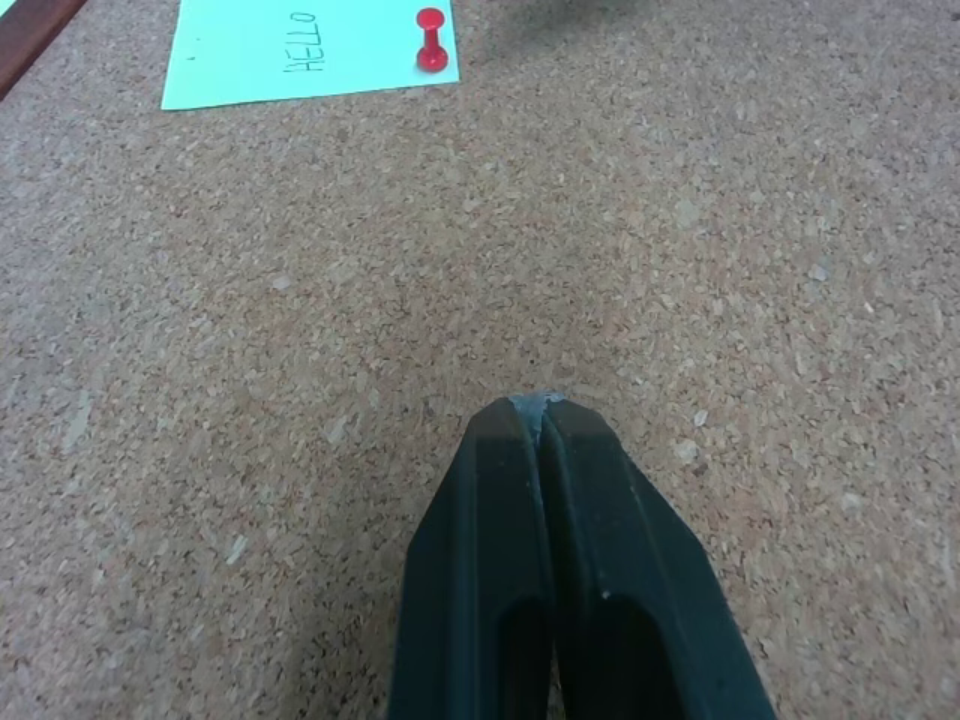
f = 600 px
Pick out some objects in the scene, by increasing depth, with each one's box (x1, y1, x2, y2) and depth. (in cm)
1. red push pin: [417, 8, 448, 72]; 15.1 cm
2. green paper note: [162, 0, 459, 110]; 16.1 cm

